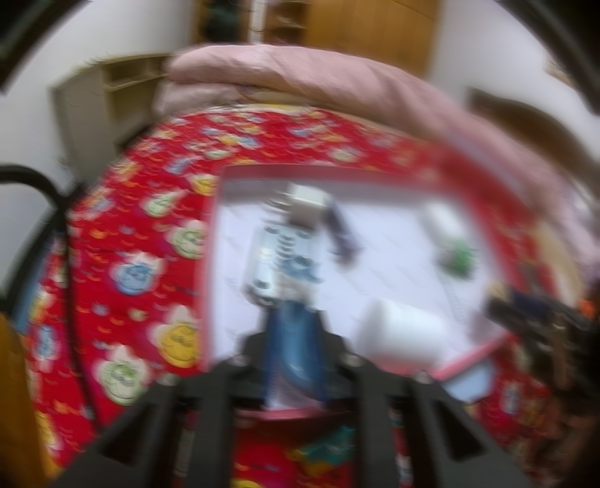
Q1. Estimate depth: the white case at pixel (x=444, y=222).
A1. ~18.8 centimeters

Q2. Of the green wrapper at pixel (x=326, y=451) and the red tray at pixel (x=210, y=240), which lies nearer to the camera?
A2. the green wrapper

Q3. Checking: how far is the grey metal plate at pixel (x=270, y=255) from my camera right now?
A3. ~15.5 centimeters

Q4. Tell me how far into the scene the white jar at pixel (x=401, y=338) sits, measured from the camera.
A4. ~9.8 centimeters

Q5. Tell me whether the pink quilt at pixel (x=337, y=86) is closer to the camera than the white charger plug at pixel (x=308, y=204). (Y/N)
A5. N

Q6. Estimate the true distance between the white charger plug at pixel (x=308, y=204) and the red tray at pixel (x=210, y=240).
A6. ~7.3 centimeters

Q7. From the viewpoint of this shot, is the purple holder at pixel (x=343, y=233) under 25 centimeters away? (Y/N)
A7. Y

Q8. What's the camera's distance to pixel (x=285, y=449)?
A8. ~9.5 centimeters

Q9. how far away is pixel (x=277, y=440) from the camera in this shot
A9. ~9.8 centimeters

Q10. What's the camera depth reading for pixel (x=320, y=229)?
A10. ~18.4 centimeters

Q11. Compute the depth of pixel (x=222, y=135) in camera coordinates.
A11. ~30.5 centimeters

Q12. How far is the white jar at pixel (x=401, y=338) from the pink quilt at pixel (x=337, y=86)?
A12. ~68.5 centimeters

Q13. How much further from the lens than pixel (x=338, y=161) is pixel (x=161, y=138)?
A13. ~4.8 centimeters

